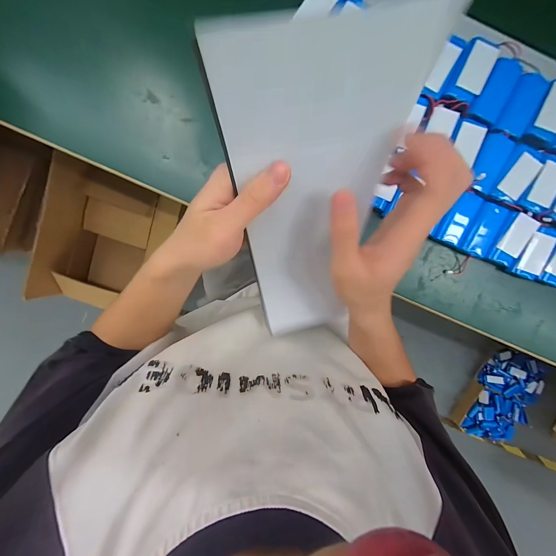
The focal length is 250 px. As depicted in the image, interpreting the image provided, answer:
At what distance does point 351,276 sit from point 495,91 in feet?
1.015

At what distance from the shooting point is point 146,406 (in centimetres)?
20.7

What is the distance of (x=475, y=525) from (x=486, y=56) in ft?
1.551

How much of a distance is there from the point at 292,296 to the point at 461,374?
1156 mm

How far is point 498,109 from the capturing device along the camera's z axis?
30.3 centimetres

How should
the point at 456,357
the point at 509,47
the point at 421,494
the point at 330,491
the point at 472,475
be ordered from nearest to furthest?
the point at 330,491 → the point at 421,494 → the point at 472,475 → the point at 509,47 → the point at 456,357

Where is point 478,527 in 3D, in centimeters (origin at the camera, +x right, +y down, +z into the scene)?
(15.5, 19.3, 19.5)

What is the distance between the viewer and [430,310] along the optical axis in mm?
355

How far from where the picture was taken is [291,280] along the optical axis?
286 millimetres

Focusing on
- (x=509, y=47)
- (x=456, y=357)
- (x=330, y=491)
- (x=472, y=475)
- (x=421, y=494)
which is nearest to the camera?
(x=330, y=491)

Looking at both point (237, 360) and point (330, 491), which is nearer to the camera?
point (330, 491)

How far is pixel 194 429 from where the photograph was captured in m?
0.193

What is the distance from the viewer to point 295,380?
10.21 inches

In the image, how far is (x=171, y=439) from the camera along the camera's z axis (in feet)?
0.604

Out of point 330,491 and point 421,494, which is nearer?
point 330,491

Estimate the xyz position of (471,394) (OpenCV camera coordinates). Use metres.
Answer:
(0.823, 0.493, 1.073)

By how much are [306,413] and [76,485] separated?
0.163m

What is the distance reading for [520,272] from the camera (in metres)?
0.330

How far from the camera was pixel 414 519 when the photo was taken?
0.575 ft

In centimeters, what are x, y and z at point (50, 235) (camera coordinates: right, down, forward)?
(-60.7, -11.3, 67.5)

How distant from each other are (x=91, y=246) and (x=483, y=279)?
98.9 centimetres

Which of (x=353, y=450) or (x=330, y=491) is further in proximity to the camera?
(x=353, y=450)

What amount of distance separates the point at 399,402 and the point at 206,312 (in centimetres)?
31.8
